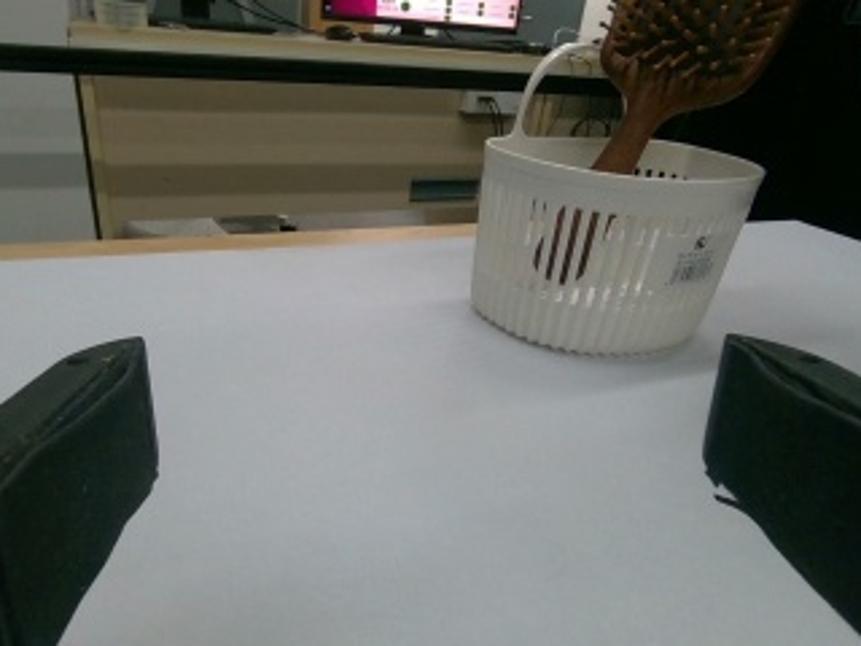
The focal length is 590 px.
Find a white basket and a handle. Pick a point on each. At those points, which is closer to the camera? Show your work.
White basket: at (606, 292), depth ≈ 30.3 cm
Handle: at (569, 47), depth ≈ 34.6 cm
Depths: 30.3 < 34.6
Closer: white basket
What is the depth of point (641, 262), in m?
0.29
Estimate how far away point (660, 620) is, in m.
0.18
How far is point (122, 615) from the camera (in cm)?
16.7
